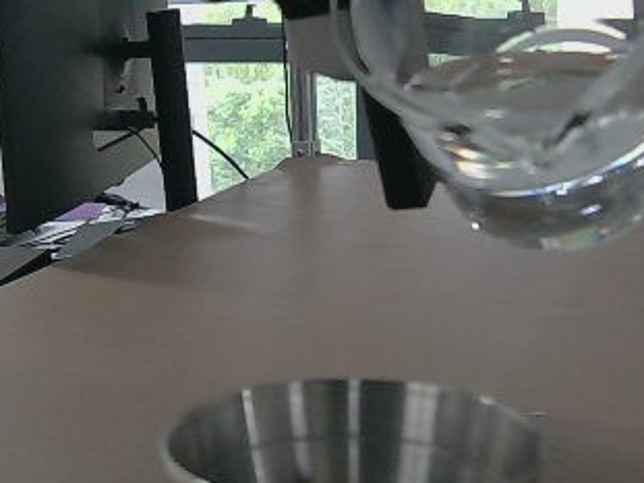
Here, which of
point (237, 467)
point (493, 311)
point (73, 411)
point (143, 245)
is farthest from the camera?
point (143, 245)

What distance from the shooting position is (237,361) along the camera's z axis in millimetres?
694

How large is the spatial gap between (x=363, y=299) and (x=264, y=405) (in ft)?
2.264

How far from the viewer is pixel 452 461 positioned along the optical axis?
0.446 ft

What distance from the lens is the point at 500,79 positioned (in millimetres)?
140

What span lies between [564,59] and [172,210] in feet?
3.408

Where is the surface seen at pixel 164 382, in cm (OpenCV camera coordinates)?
(-10.9, 9.8, 66.1)

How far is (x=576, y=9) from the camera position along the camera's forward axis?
13.5 centimetres

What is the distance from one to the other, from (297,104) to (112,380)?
0.813 m

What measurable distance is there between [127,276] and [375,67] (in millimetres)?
786

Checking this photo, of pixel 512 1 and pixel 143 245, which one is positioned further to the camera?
pixel 143 245

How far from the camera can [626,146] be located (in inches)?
6.08

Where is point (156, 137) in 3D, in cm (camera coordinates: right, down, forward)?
(-22.5, -14.1, 130.2)

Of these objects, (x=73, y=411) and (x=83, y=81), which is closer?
(x=73, y=411)

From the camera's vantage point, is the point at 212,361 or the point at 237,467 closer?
the point at 237,467

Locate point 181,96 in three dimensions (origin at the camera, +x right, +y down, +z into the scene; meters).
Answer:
(-0.172, -0.177, 1.173)

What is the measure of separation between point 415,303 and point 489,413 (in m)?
0.672

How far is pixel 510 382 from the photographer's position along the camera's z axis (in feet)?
2.122

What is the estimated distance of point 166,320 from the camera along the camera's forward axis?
781 millimetres

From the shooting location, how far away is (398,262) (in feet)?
3.025

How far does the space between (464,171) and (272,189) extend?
108.9 cm

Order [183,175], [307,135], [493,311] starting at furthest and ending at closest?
1. [307,135]
2. [183,175]
3. [493,311]

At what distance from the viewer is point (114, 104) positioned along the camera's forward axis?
1.165m
